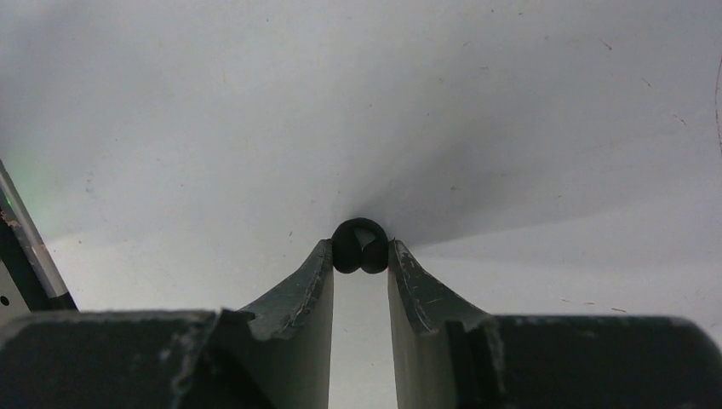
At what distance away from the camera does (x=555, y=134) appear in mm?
127

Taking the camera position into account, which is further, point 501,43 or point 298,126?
point 298,126

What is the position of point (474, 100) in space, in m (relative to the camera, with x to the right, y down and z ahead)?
(0.039, -0.037, 0.129)

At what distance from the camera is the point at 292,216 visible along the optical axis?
158 mm

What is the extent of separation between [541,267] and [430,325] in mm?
95

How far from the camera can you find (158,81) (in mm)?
153

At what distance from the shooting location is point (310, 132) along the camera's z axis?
145 mm

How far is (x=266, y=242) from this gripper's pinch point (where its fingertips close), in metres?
0.046

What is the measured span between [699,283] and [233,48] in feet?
0.639

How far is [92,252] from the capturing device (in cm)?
18.9

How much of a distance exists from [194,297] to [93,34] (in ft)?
0.413

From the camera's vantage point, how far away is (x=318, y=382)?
0.089 metres

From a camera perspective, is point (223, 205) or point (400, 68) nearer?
point (400, 68)

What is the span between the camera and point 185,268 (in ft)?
0.588

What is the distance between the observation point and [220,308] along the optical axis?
0.182 meters

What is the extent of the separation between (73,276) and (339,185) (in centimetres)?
16.3

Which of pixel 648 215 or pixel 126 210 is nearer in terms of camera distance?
pixel 648 215

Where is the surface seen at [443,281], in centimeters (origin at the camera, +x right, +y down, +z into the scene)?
(3.3, 3.1, 15.2)

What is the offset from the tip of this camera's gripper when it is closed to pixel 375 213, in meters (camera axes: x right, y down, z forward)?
(0.005, -0.014, 0.000)

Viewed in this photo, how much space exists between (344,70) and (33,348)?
12.3 centimetres

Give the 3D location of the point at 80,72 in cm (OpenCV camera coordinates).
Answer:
(-12.5, -5.9, 15.9)

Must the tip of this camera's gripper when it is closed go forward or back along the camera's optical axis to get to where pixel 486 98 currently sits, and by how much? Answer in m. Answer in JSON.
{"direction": "back", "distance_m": 0.021}

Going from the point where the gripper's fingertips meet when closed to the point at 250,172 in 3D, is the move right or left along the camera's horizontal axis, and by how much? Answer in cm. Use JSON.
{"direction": "left", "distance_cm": 4.8}

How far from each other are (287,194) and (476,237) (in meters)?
0.079

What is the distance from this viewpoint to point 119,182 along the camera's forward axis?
0.172 m
